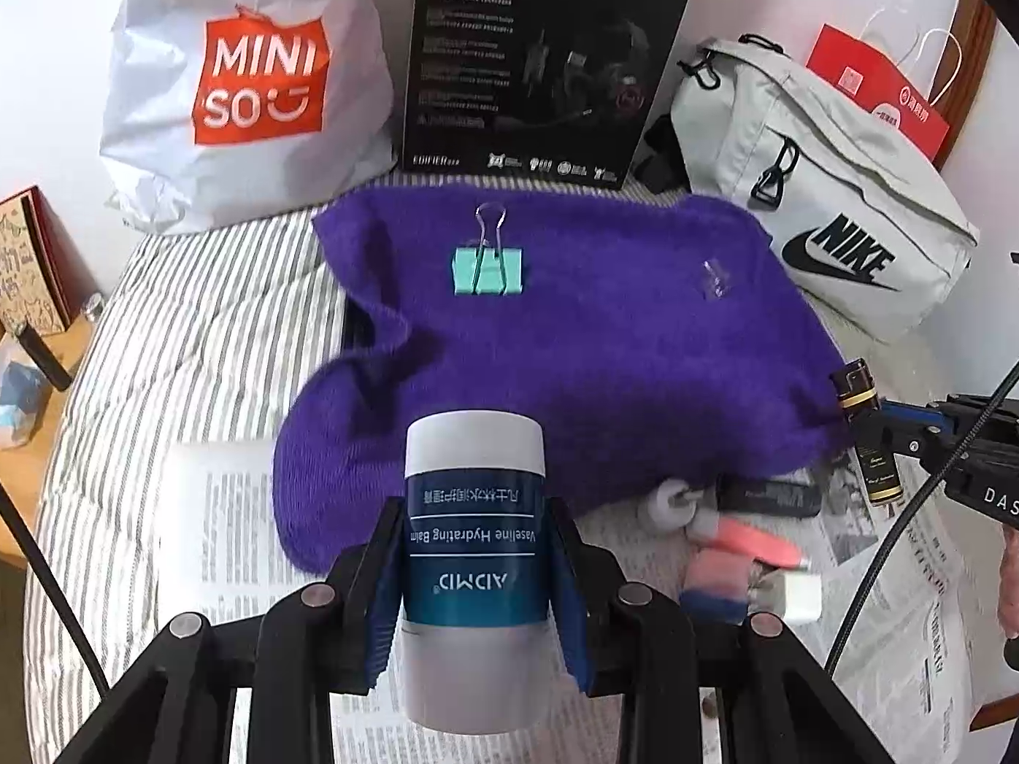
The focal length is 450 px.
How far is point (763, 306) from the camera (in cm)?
30.4
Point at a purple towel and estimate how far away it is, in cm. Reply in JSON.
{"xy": [591, 357], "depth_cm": 25.4}
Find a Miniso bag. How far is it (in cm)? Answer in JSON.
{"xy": [241, 58], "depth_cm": 18.0}
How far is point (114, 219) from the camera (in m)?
0.394
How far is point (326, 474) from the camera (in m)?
0.161
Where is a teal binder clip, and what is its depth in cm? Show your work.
Pixel: (487, 269)
Edge pixels: (457, 249), (520, 249)
Size in the image = 520 - 457 = 63 px
Real size ≈ 3.9 cm
Depth = focal length * real size / size in the image = 450 * 3.9 / 63 = 27.9 cm
